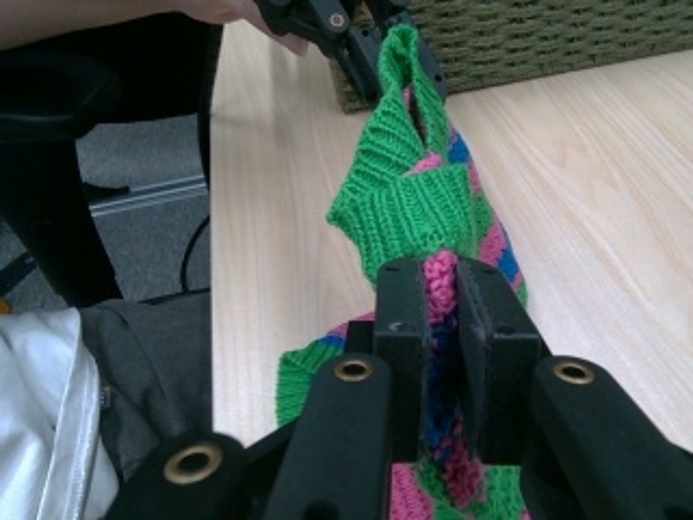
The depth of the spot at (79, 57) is 39.2 cm.
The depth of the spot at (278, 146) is 35.4 cm.
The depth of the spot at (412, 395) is 7.5 cm.
